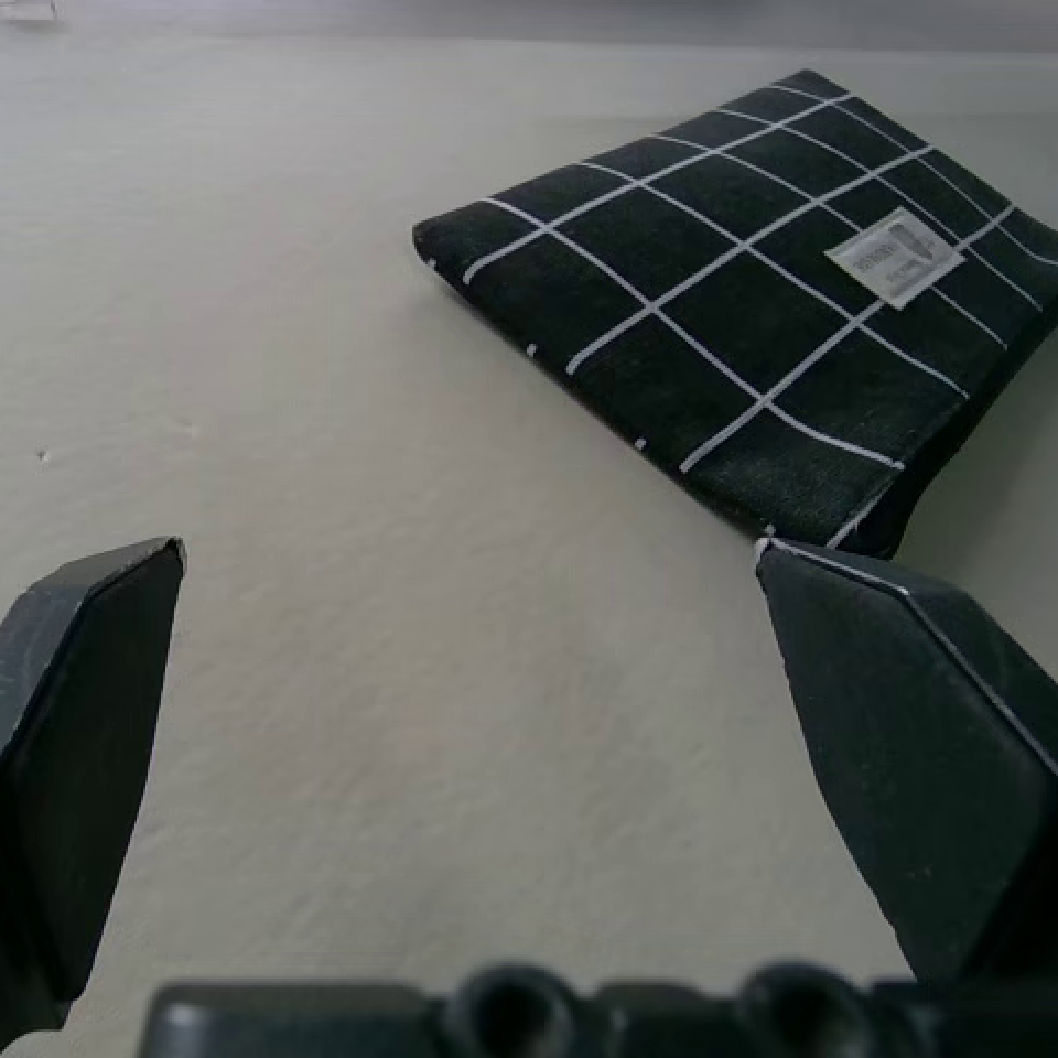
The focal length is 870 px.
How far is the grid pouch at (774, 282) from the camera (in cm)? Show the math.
True span ≈ 12.4 cm
Opposite edges: (601, 154), (971, 429)
Span in the image = √((971 - 601)² + (429 - 154)²) = 461 px
Distance from the camera = focal length × true span / span in the image = 870 × 12.4 / 461 = 23.4 cm
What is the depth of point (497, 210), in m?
0.225
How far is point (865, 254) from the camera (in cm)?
24.4
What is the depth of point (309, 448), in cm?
18.2
